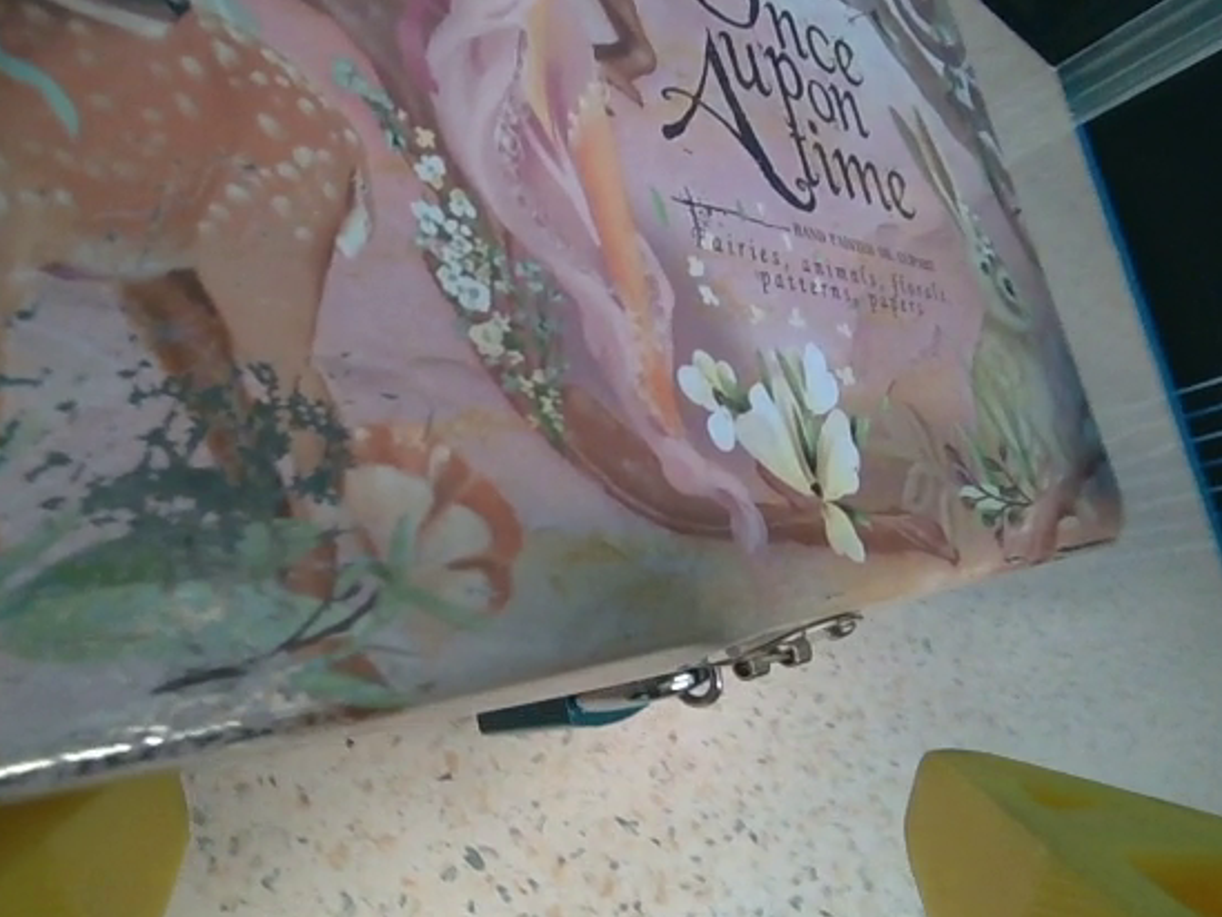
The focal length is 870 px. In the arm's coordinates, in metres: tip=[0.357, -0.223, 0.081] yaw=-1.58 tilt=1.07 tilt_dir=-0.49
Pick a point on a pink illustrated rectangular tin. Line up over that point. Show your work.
Pink illustrated rectangular tin: at (488, 277)
Spot straight below the gripper: (275, 812)
Offset right in the picture ≈ -0.021 m, after correcting for the viewing angle (in raw pixels, the point is right of the landing spot)
Offset up in the picture ≈ 0.048 m
Picture right, in the arm's axes = (cos(yaw), sin(yaw)) = (cos(-1.58), sin(-1.58)) = (-0.009, -1.000)
Picture up, in the arm's axes = (-sin(yaw), cos(yaw)) = (1.000, -0.009)
Move = offset right × picture right + offset up × picture up = -0.021 × (-0.009, -1.000) + 0.048 × (1.000, -0.009) = (0.048, 0.021) m
New position = tip + move = (0.357, -0.223) + (0.048, 0.021) = (0.405, -0.202) m
Length of the move = √(0.048² + 0.021²) = 0.052 m
Already lined up (within 0.02 m)? 0.052 ≥ 0.02, so no
